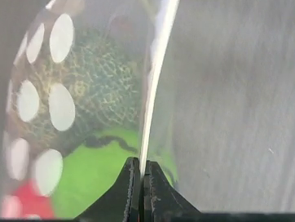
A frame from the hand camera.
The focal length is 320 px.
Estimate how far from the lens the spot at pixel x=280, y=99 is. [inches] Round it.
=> roughly 13 in
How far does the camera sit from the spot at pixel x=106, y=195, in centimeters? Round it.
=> roughly 10 cm
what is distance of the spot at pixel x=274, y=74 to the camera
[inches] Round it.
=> roughly 13 in
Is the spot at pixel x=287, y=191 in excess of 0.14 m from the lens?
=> yes
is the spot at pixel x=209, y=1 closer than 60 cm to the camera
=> yes
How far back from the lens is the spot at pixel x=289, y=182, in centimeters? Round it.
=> roughly 33 cm
